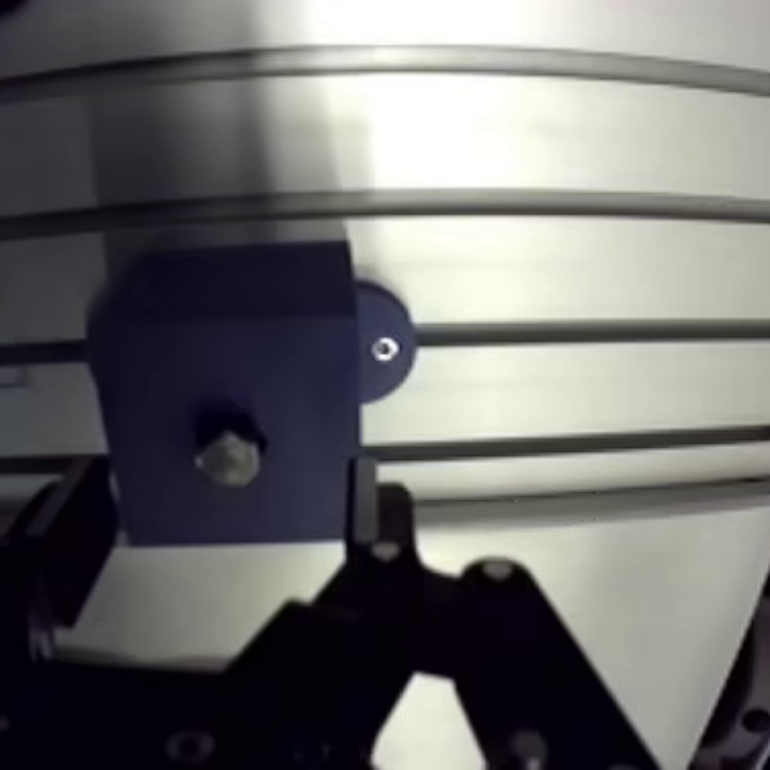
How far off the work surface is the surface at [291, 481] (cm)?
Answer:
7.2 centimetres.
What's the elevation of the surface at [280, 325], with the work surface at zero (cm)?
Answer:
6.9 centimetres.
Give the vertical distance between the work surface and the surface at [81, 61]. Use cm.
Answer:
0.0 centimetres.
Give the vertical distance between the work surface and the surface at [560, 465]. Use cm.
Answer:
0.0 centimetres.
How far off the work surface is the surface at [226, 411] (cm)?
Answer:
7.1 centimetres.
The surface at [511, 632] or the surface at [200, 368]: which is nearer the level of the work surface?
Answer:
The surface at [200, 368].
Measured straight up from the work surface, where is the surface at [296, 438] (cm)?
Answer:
7.1 centimetres.
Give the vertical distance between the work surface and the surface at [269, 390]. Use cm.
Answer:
7.0 centimetres.
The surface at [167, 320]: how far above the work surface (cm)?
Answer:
6.5 centimetres.
